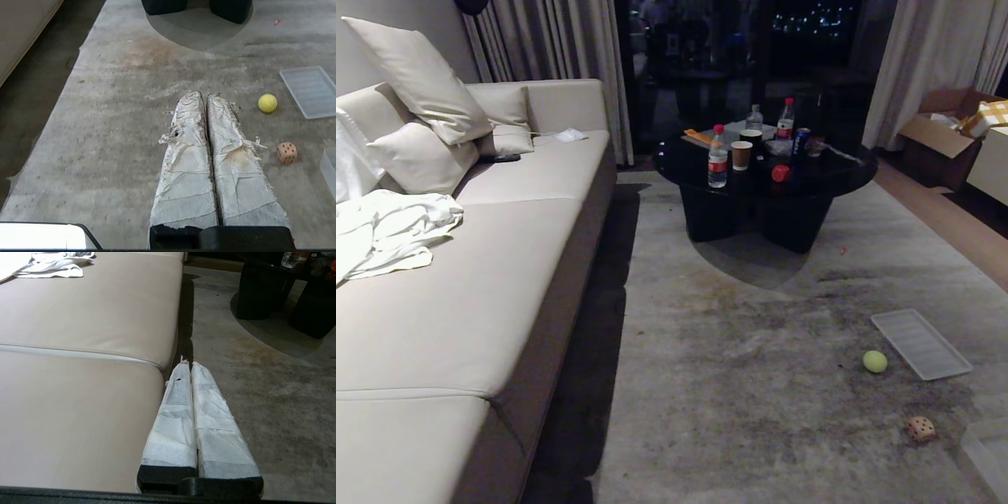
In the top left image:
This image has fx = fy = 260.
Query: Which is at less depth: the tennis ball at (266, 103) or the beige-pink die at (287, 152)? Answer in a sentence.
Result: Of the tennis ball at (266, 103) and the beige-pink die at (287, 152), the one in front from the camera's view is the beige-pink die.
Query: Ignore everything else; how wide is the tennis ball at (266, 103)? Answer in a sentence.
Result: The tennis ball at (266, 103) is roughly 6.9 centimetres across.
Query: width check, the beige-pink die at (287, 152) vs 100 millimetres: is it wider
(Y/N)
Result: N.
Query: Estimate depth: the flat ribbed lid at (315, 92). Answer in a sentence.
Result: The flat ribbed lid at (315, 92) sits 101.9 centimetres from the camera.
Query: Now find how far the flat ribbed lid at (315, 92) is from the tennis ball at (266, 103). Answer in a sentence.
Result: The tennis ball at (266, 103) and the flat ribbed lid at (315, 92) are 24.0 centimetres apart.
